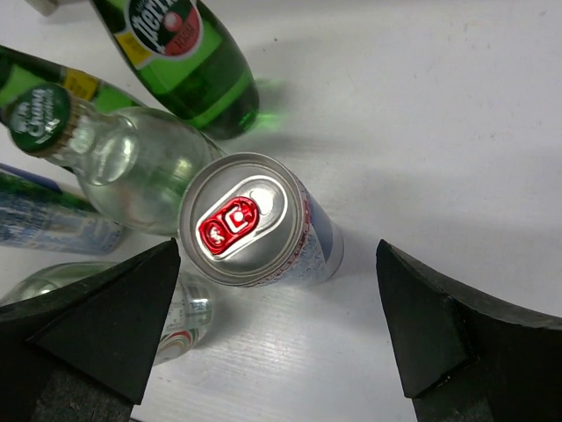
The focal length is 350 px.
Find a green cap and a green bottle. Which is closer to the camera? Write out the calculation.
Green cap: pixel (39, 116), depth ≈ 12.0 cm
Green bottle: pixel (178, 48), depth ≈ 19.1 cm
Depths: 12.0 < 19.1
Closer to the camera: green cap
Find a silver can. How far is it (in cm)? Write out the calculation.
Location: (255, 229)
Edges: (258, 154), (262, 285)
Size in pixels = sqrt((262 - 258)^2 + (285 - 154)^2) = 131 px
True size ≈ 5.0 cm
Distance = focal length * true size / size in pixels = 350 * 5.0 / 131 = 13.4 cm
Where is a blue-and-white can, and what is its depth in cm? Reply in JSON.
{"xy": [46, 217], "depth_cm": 22.9}
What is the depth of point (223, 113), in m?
0.250
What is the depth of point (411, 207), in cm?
24.3
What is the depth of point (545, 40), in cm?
24.2
